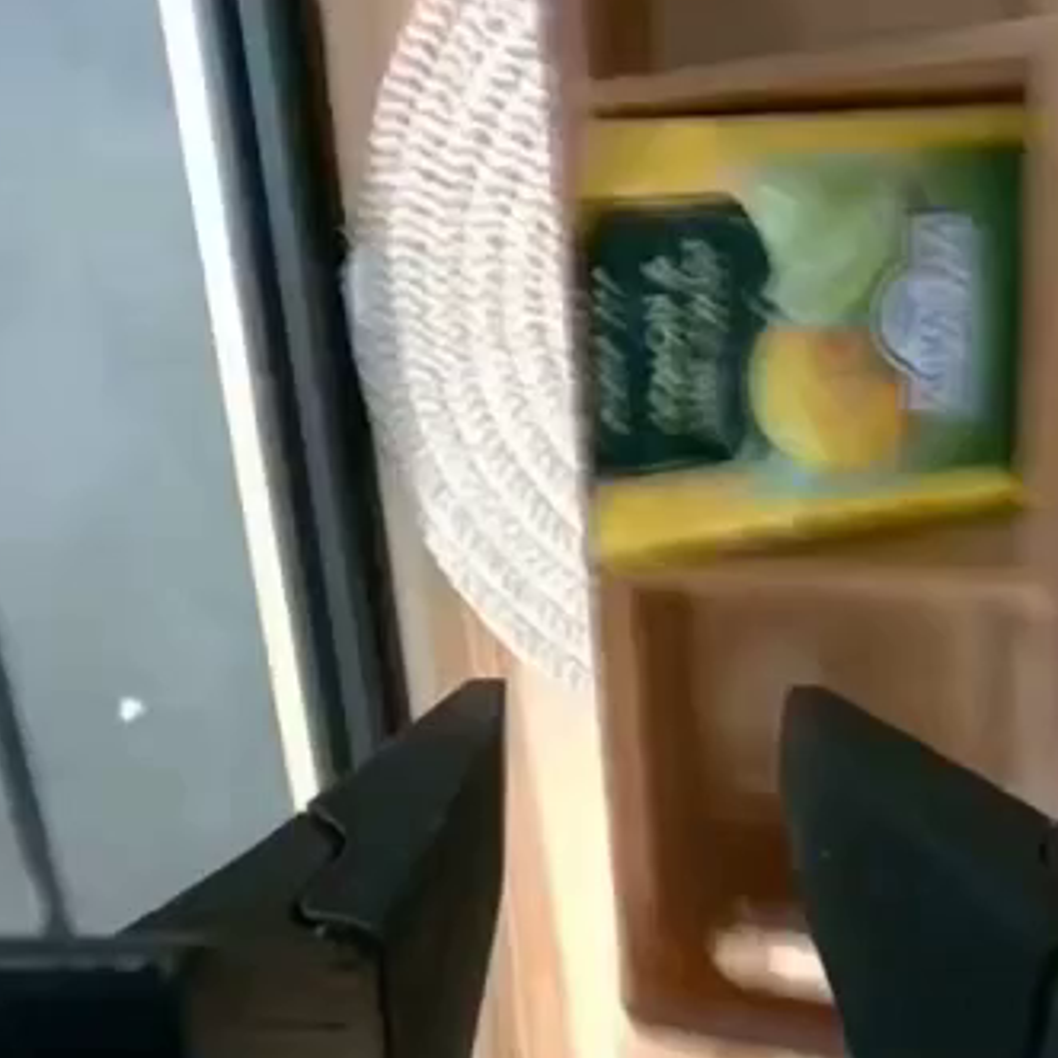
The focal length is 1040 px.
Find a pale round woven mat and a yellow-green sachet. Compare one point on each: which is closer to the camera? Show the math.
Pale round woven mat: pixel (468, 356), depth ~ 23.7 cm
Yellow-green sachet: pixel (800, 337), depth ~ 15.9 cm
Compare the depths: 15.9 < 23.7
Answer: yellow-green sachet
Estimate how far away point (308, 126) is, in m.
0.235
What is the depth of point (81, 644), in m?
1.537
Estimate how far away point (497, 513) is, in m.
0.246
